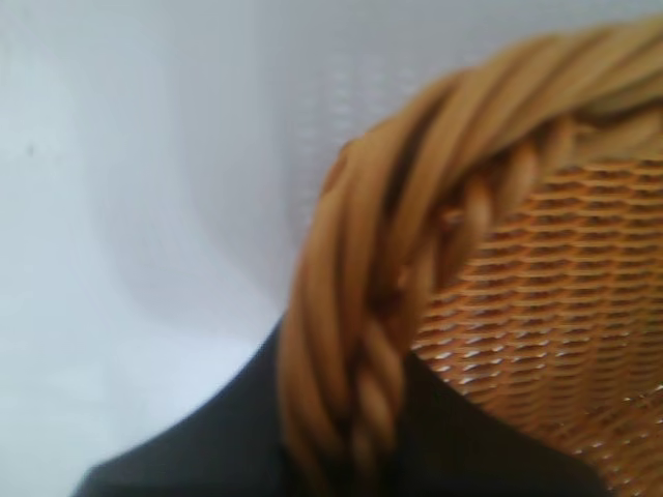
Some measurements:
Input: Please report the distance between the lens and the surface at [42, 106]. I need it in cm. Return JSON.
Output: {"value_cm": 15.3}
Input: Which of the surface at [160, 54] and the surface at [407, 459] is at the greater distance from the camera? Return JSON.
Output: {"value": "surface at [160, 54]"}
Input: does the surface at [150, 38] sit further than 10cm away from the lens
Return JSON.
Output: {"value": true}
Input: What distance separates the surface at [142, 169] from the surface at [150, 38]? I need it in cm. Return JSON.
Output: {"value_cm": 3.9}
